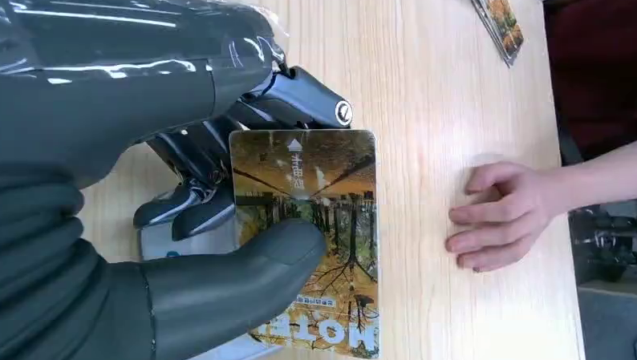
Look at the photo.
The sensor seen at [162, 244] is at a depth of 0.149m.
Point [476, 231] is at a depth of 0.279m.
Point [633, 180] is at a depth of 0.320m.
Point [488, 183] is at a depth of 0.296m.
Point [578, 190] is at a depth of 0.308m.
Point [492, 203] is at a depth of 0.277m.
